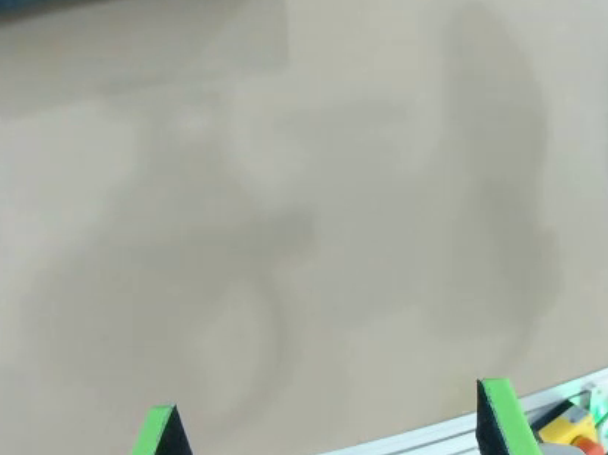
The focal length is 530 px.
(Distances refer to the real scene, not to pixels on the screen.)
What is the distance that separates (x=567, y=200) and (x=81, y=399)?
1.532ft

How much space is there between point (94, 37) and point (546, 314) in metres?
0.468

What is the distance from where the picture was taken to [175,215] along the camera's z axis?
38.4 centimetres

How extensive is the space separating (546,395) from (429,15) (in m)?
0.538

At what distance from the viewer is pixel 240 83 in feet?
1.248

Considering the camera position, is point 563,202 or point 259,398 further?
point 563,202

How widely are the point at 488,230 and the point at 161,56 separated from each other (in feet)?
1.002

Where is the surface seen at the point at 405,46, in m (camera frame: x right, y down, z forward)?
(0.080, -0.145, 0.406)

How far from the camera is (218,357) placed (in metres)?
0.409

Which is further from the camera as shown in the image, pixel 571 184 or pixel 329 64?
pixel 571 184

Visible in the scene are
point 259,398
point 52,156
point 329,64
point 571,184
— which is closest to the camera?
point 52,156

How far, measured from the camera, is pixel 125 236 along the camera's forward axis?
37.7 centimetres

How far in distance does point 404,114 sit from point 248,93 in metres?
0.125

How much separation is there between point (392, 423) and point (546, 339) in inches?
7.06

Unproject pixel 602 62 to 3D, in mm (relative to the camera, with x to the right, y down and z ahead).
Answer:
(294, -168, 457)

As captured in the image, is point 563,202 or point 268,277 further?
point 563,202

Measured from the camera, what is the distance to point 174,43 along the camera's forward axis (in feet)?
1.194

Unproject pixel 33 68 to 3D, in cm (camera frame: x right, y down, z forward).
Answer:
(-19.5, -11.6, 34.1)

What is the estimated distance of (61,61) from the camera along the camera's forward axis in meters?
0.345

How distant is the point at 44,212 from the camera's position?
1.179 ft

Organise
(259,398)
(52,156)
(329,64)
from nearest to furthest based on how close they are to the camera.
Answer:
(52,156) < (329,64) < (259,398)

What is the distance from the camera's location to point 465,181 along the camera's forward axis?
1.438ft

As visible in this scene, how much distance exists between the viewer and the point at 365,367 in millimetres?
442
